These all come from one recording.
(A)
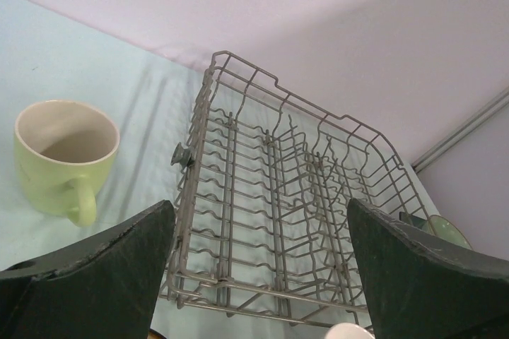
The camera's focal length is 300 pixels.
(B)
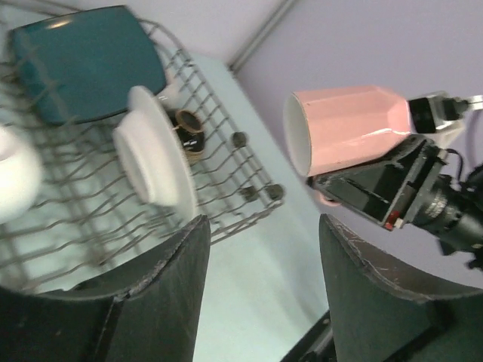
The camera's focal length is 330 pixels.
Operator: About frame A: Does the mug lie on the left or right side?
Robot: left
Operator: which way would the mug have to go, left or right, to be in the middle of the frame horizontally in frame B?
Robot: left
